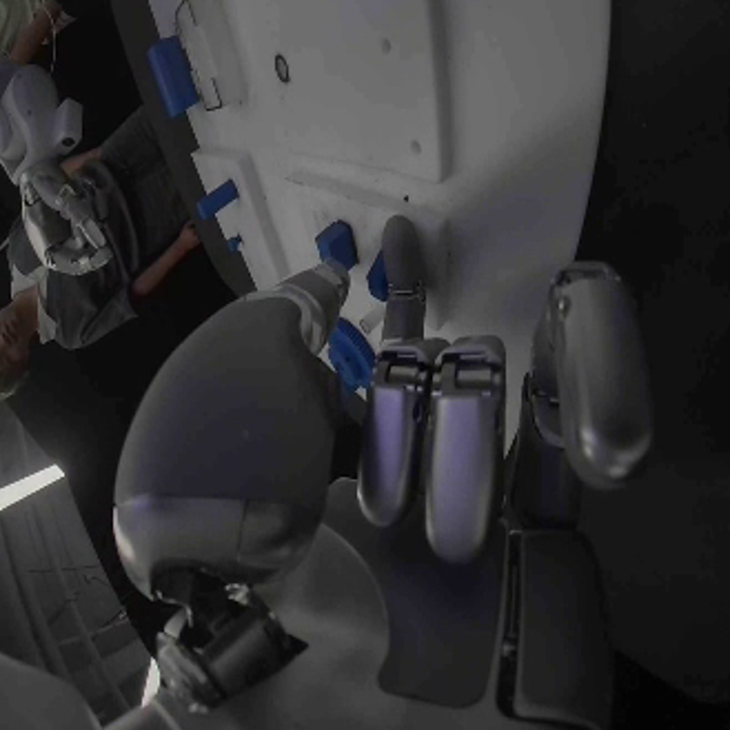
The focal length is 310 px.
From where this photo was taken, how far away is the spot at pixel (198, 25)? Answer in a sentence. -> Seen from the camera, the spot at pixel (198, 25) lies at a depth of 0.123 meters.
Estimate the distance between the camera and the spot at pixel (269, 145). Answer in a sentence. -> From where the picture was taken, the spot at pixel (269, 145) is about 0.186 meters away.
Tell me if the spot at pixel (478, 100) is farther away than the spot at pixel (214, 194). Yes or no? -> No
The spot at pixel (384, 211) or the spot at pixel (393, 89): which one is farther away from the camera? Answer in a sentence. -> In this photo, of the spot at pixel (384, 211) and the spot at pixel (393, 89), the more distant one is the spot at pixel (384, 211).
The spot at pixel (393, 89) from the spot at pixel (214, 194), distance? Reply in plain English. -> Straight-line distance, the spot at pixel (393, 89) to the spot at pixel (214, 194): 0.209 meters.
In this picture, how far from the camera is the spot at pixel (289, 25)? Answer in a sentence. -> From where the picture was taken, the spot at pixel (289, 25) is about 0.099 meters away.
